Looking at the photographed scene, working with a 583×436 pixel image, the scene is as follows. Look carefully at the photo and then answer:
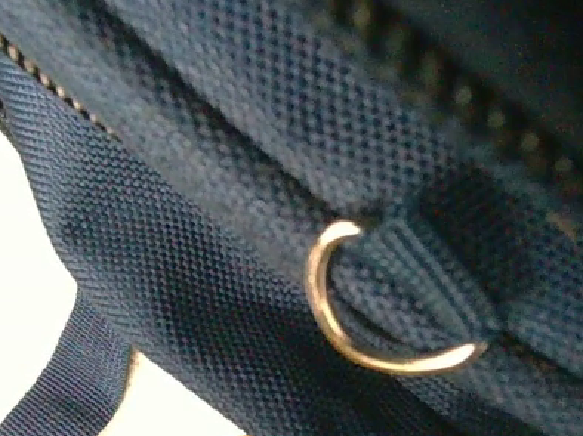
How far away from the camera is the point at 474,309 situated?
0.054m

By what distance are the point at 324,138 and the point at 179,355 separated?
34mm

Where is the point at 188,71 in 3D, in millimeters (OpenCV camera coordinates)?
(-10, -14, 56)

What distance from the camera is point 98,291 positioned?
0.076 m

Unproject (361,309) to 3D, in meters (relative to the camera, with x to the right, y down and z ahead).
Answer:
(0.007, 0.009, 0.056)

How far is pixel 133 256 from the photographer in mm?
75

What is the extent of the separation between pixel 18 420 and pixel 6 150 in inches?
2.85

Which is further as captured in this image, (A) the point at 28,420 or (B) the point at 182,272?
(A) the point at 28,420

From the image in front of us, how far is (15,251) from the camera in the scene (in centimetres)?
15.4

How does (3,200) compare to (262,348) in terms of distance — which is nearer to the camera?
(262,348)

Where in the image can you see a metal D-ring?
[391,321]

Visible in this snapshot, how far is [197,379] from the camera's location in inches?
2.74

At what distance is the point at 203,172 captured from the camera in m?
0.058

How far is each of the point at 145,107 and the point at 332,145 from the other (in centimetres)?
1.9

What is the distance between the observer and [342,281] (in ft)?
0.185

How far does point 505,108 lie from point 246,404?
43mm

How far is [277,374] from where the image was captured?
6.8cm

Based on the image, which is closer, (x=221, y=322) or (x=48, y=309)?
(x=221, y=322)
